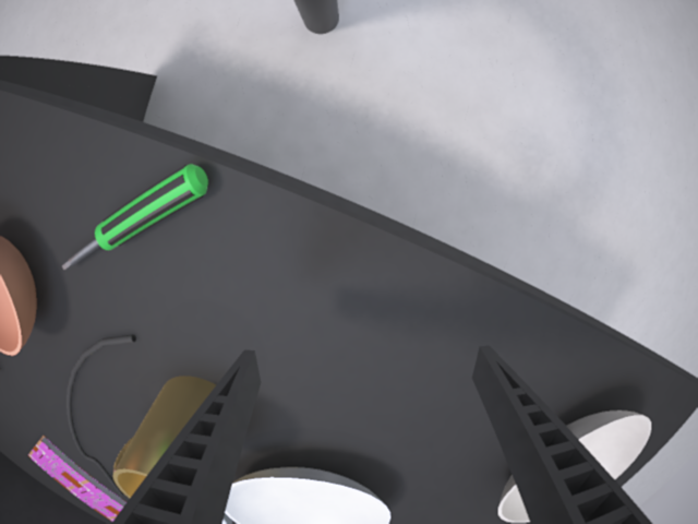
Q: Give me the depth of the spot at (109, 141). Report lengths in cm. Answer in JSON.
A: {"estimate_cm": 14.8}
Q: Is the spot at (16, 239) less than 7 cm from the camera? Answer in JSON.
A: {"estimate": false}
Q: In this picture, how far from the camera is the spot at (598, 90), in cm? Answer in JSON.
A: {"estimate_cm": 72.1}
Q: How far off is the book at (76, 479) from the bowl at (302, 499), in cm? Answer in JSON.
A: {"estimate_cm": 35.4}
